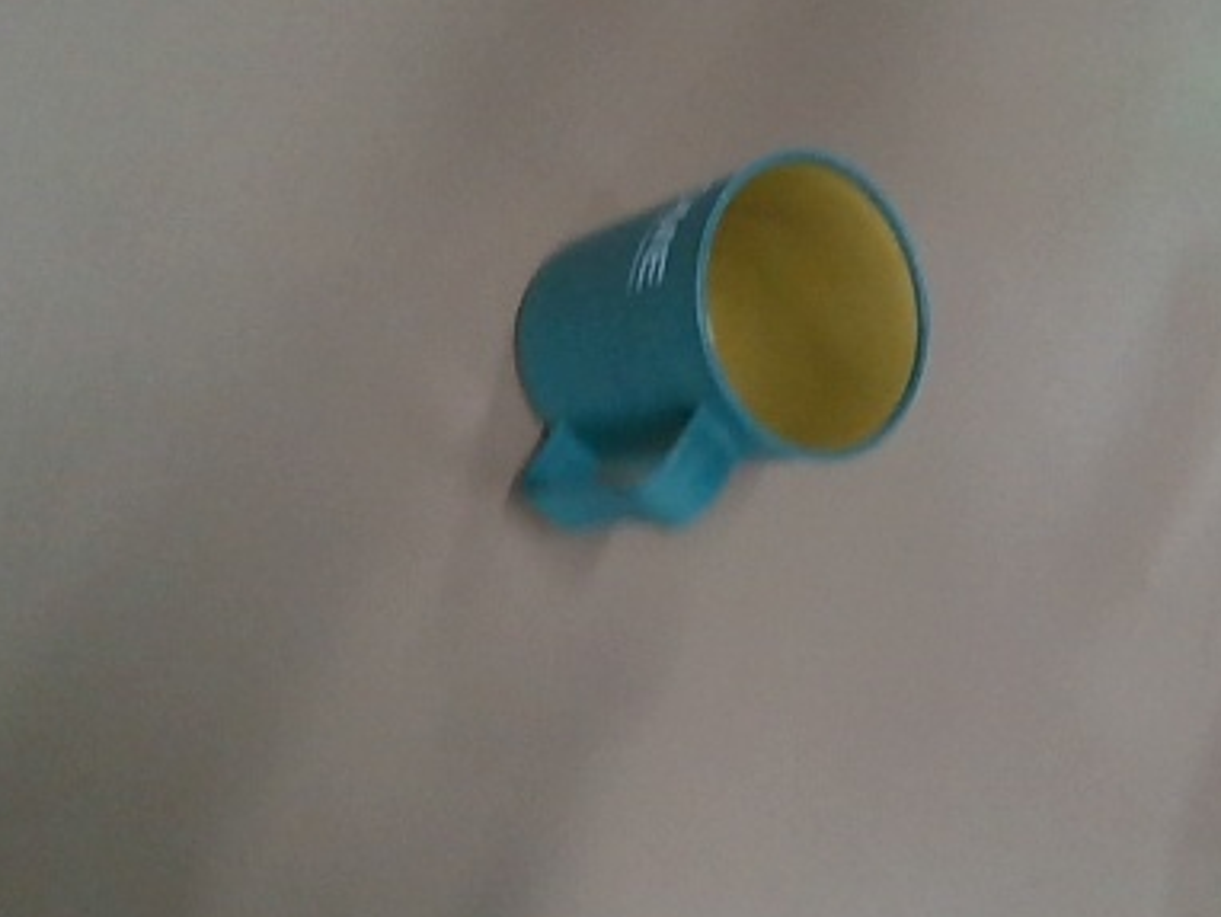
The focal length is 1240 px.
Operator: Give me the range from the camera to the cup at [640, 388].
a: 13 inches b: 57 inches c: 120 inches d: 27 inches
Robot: a: 13 inches
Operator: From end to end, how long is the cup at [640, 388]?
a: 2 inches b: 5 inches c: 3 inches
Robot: b: 5 inches
